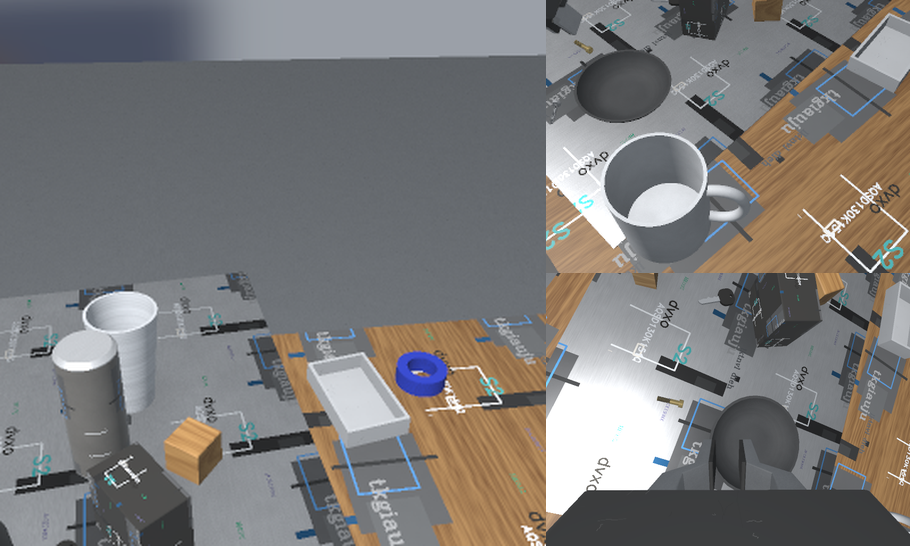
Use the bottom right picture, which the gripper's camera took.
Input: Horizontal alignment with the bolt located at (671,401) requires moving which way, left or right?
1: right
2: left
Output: 2
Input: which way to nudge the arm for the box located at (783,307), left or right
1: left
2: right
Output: 2
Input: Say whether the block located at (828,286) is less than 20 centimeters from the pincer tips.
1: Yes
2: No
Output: 2
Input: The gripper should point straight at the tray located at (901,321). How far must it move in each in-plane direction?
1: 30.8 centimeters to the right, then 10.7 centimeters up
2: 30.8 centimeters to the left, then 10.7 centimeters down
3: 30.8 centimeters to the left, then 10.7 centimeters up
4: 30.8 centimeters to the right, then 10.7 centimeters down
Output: 1
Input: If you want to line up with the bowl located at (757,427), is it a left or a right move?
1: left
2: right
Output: 2
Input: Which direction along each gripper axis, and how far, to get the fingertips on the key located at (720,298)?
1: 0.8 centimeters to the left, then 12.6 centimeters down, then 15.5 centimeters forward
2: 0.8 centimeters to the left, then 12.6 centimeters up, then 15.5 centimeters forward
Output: 2
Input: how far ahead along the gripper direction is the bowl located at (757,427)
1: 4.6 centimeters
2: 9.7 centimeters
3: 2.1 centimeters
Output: 2
